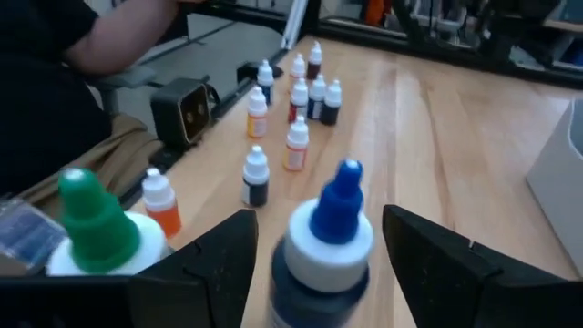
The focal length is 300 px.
Query: Rotate this picture by 180°. Which side is the blue-tipped bottle near x=322, y=251 on relative to the green-tipped bottle near x=114, y=244, right or left?
[a] right
[b] left
Result: [b]
Query: Would a coin placed midway between the green-tipped bottle near x=114, y=244 and the blue-tipped bottle near x=322, y=251 be on the right of the blue-tipped bottle near x=322, y=251 in the photo?
[a] yes
[b] no
Result: [b]
